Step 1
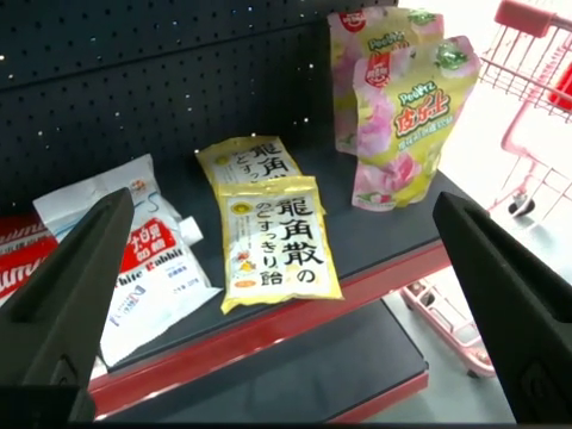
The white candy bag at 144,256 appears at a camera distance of 422 millimetres.
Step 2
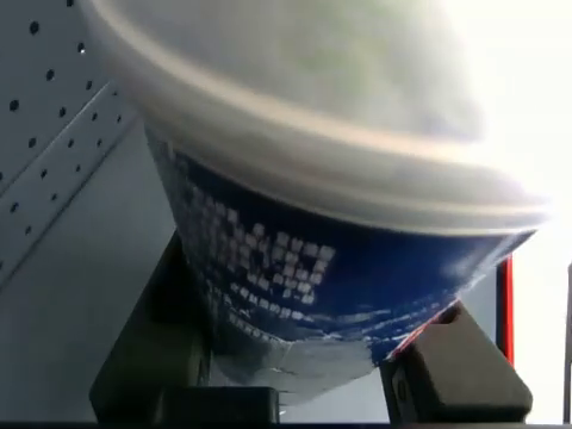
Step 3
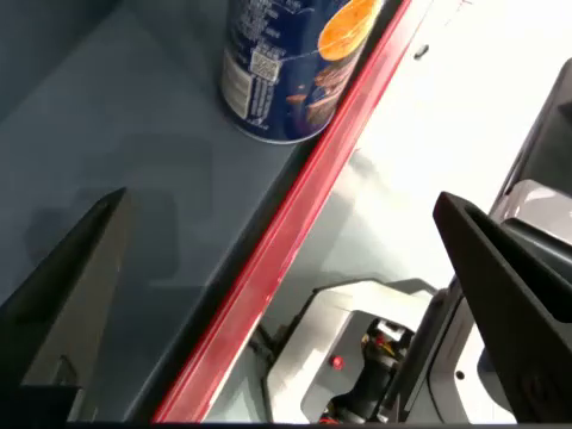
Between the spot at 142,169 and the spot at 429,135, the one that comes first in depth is the spot at 142,169.
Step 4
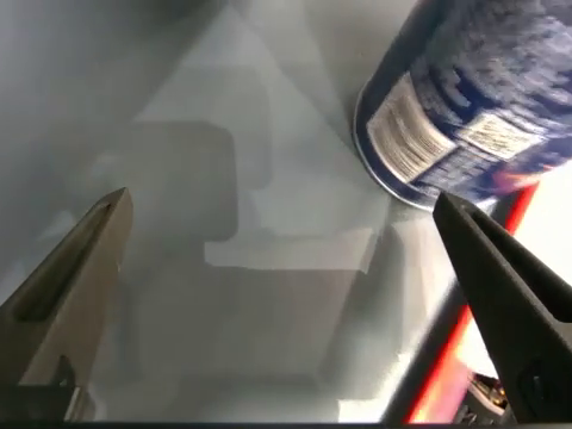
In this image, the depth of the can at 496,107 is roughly 99 millimetres.
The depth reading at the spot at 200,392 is 131 millimetres.
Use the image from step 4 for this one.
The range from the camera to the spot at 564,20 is 78 millimetres.
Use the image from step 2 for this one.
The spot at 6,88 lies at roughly 170 millimetres from the camera.
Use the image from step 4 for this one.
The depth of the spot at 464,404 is 142 millimetres.
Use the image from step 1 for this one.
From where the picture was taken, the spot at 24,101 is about 447 millimetres away.
